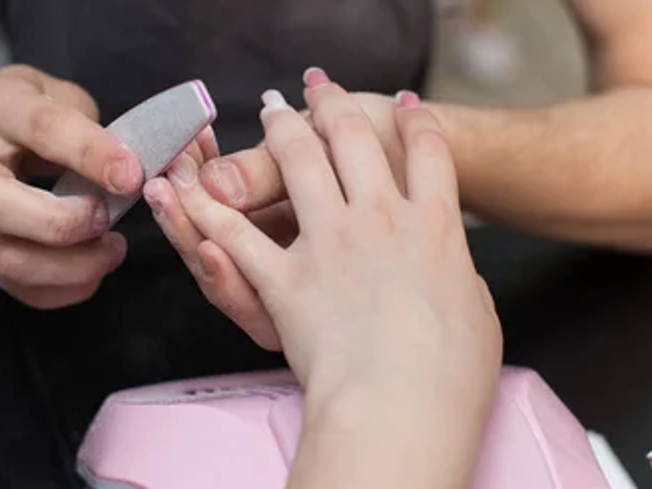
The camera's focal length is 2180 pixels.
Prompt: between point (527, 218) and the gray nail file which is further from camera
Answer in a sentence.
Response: Ranking point (527, 218) and the gray nail file by depth, the farther comes out as point (527, 218).

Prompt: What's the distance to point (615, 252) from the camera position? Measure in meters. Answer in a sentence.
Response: The depth of point (615, 252) is 1.25 m.

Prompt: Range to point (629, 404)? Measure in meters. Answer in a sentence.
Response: In camera coordinates, point (629, 404) has a depth of 1.13 m.

